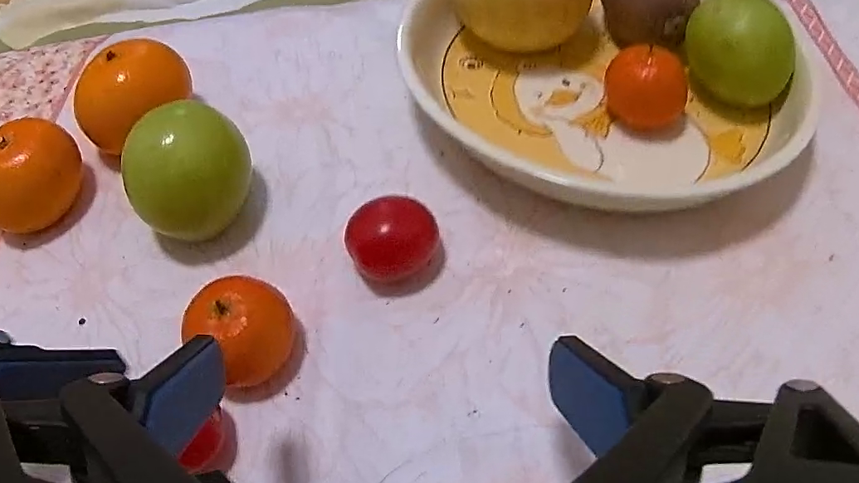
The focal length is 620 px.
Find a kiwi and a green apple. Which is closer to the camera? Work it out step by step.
Kiwi: at (646, 0), depth ≈ 26.4 cm
Green apple: at (186, 165), depth ≈ 22.3 cm
Compare the depths: 22.3 < 26.4
Closer: green apple
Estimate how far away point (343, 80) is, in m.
0.307
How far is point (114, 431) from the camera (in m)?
0.075
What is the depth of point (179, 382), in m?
0.110
